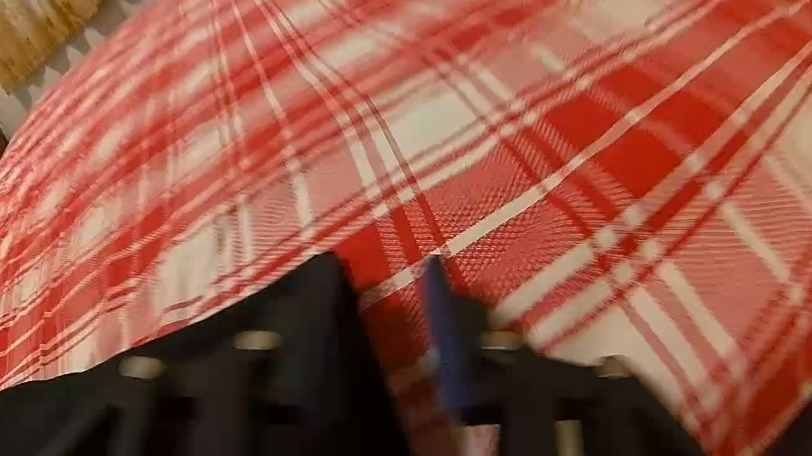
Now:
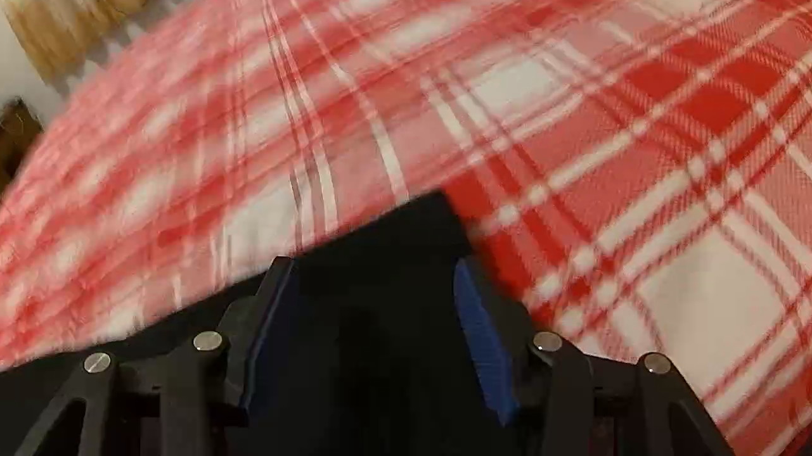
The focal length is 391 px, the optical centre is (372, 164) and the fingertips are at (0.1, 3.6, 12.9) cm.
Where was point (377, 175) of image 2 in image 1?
[290, 222]
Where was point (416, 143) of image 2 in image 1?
[328, 187]
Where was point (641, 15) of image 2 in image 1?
[577, 35]
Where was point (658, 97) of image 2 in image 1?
[579, 145]
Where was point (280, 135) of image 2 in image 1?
[213, 165]
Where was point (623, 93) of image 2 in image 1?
[541, 137]
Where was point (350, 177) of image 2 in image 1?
[266, 222]
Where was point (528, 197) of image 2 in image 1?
[425, 262]
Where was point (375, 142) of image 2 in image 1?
[291, 183]
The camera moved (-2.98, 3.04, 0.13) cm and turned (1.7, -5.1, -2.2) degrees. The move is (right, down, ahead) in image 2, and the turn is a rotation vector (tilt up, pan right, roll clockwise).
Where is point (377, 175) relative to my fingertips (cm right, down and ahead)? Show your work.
In image 1: (290, 222)
Lens distortion: small
Corrected for the turn = (290, 222) rotated by (-1.7, 5.1, 2.2) degrees = (323, 230)
Shift in y = 230 − 175 = 55 px
Pixels from centre = 230 − 164 = 66 px
Depth = (focal length × move down − pixels from centre × move ahead) / shift = (391 × 3.04 − 66 × 0.13) / 55 = (1188.64 − 8.58) / 55 = 1180.06 / 55 = 21.5 cm
Right of the camera = (x − centre x) × depth / focal length = (377 − 372) × 21.5 / 391 = 0.3 cm
Down from the camera = (y − centre y) × depth / focal length = (175 − 164) × 21.5 / 391 = 0.6 cm
From the fingertips = (right, down, depth) − fingertips = (0.3, 0.6, 21.5) − (0.1, 3.6, 12.9) = (0.2, -3.0, 8.6) cm
Is that point where the fingertips would close? no
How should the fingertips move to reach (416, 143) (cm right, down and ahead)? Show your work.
In image 1: (328, 187)
Lens distortion: small
Corrected for the turn = (328, 187) rotated by (-1.7, 5.1, 2.2) degrees = (362, 197)
Shift in x = 362 − 416 = -54 px
Pixels from centre = 362 − 372 = -10 px
Depth = (focal length × move right − pixels from centre × move ahead) / shift = (391 × (-2.98) − (-10) × 0.13) / (-54) = (-1165.18 − (-1.3)) / (-54) = -1163.88 / (-54) = 21.6 cm
Right of the camera = (x − centre x) × depth / focal length = (416 − 372) × 21.6 / 391 = 2.4 cm
Down from the camera = (y − centre y) × depth / focal length = (143 − 164) × 21.6 / 391 = -1.2 cm
From the fingertips = (right, down, depth) − fingertips = (2.4, -1.2, 21.6) − (0.1, 3.6, 12.9) = (2.3, -4.8, 8.7) cm
Is that point where the fingertips would close? no
